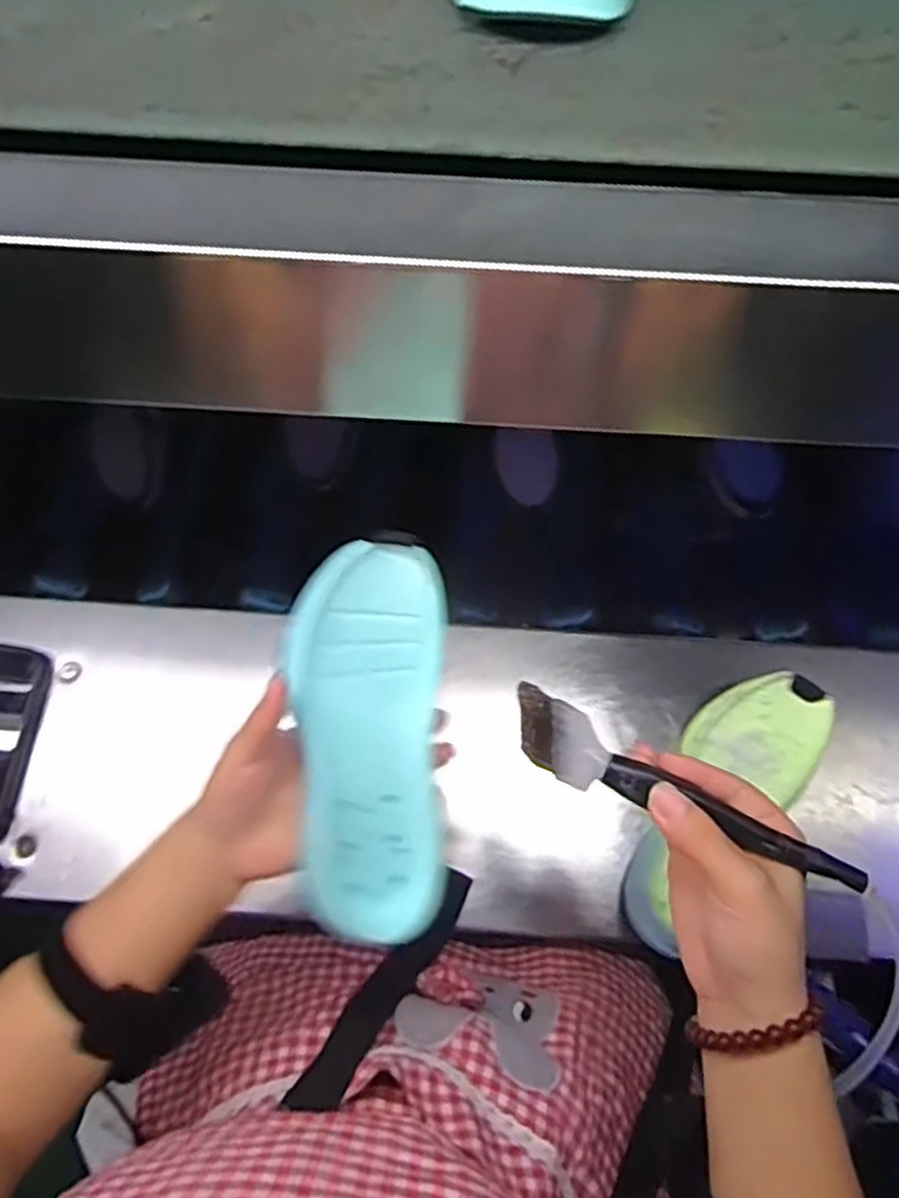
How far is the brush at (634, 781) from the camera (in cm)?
35.8
